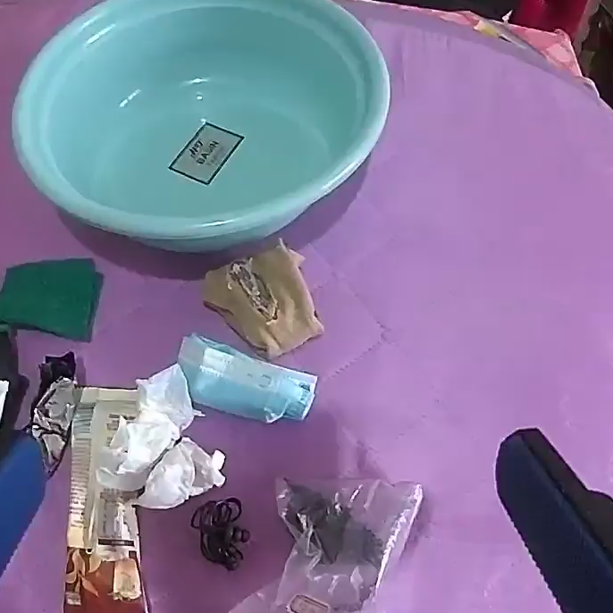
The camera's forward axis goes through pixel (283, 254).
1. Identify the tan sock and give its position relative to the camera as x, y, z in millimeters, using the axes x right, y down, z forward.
(-7, 12, 351)
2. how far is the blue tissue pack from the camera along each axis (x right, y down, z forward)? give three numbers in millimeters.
(-28, 64, 333)
